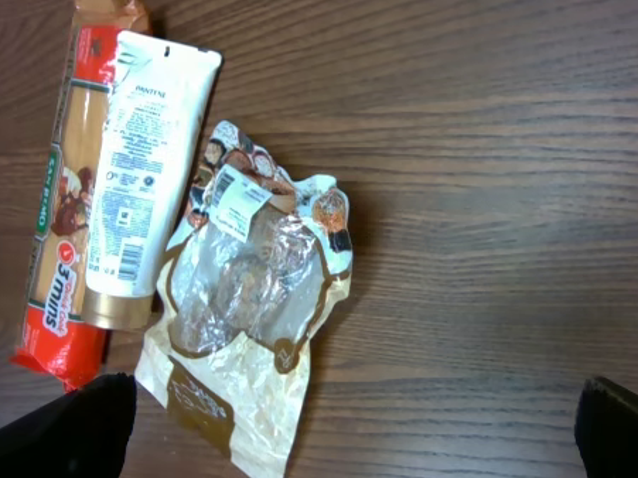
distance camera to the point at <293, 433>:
31.4 centimetres.
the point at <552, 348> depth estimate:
24.8 centimetres.
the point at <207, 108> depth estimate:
35.1 centimetres.
